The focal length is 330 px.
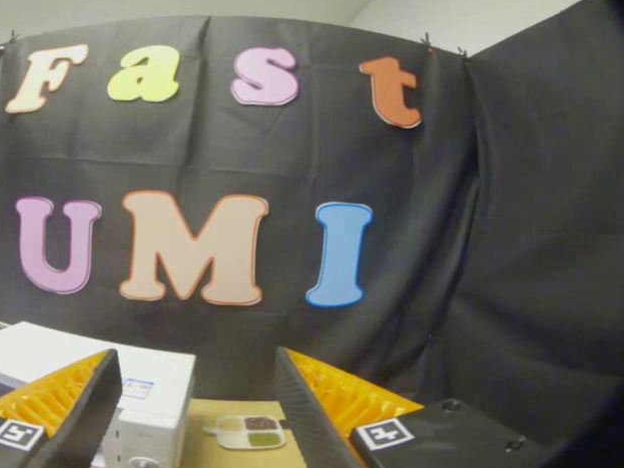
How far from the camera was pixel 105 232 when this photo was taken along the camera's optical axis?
26.69 inches

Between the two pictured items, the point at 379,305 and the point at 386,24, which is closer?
the point at 379,305

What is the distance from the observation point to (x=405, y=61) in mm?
937

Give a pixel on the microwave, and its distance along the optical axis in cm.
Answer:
(151, 410), 35.0 cm

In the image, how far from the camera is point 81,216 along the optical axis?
0.647 meters

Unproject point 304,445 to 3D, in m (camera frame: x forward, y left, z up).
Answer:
(0.097, -0.006, -0.090)

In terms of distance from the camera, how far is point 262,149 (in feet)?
2.700

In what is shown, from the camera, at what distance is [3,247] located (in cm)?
55.5

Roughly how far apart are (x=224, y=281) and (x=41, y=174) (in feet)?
1.988

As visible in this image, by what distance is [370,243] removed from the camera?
900 mm

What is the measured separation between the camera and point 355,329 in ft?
2.907

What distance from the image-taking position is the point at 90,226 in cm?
66.0

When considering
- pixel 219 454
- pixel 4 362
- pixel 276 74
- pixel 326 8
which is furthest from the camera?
pixel 326 8

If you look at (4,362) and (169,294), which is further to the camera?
(169,294)

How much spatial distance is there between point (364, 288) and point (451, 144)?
0.579m

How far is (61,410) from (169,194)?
0.757 meters

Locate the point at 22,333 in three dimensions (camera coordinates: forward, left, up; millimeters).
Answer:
(468, 622, -284)

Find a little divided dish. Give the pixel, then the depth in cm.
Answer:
(251,432), 63.2 cm

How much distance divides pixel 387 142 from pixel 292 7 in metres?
1.830
